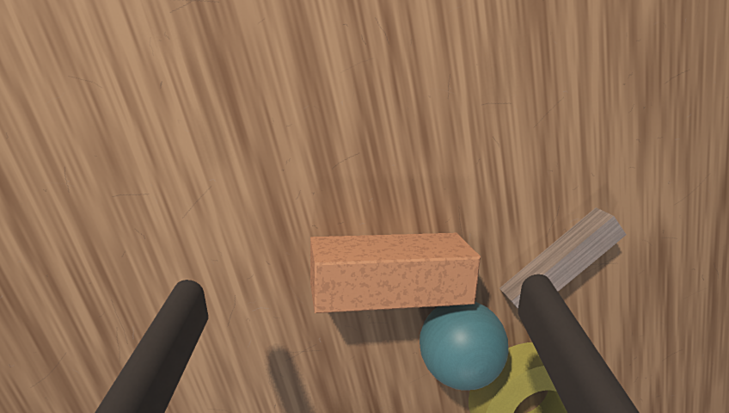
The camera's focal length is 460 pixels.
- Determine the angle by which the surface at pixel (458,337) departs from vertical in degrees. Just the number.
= 40
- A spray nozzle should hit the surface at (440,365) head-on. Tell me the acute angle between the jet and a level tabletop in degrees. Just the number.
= 39
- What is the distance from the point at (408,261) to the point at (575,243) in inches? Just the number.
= 3.5
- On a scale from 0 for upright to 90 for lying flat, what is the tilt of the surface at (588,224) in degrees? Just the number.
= 0
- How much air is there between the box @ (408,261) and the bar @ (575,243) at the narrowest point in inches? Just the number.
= 1.1
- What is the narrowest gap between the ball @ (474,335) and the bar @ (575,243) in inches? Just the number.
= 0.4
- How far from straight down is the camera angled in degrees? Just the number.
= 20
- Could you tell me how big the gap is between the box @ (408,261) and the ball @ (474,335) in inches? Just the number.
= 0.2
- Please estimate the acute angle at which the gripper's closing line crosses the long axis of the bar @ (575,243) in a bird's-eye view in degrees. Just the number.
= 40
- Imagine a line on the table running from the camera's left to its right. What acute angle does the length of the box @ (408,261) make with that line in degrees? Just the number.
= 2
